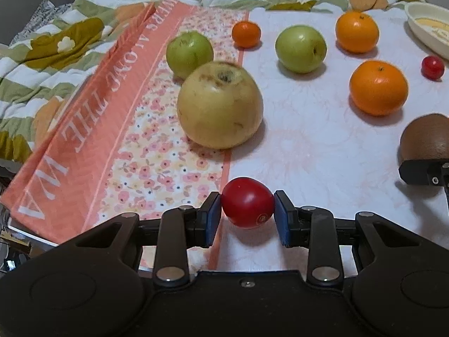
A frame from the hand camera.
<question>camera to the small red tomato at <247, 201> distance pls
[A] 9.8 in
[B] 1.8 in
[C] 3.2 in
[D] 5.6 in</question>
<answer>D</answer>
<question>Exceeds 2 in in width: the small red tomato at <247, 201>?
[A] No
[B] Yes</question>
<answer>A</answer>
